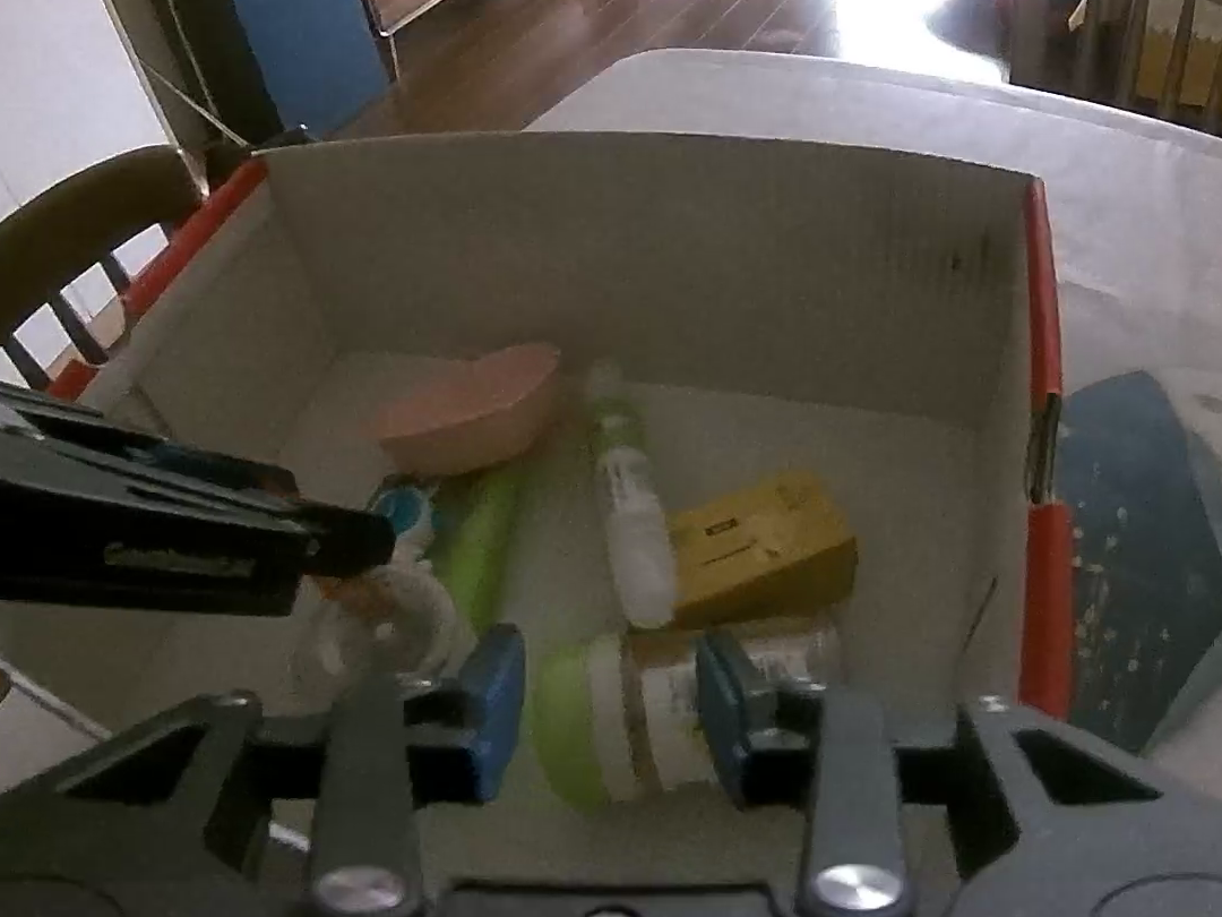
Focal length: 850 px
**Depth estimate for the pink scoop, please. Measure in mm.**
285

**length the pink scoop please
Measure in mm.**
65

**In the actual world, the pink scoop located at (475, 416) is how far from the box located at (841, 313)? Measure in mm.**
128

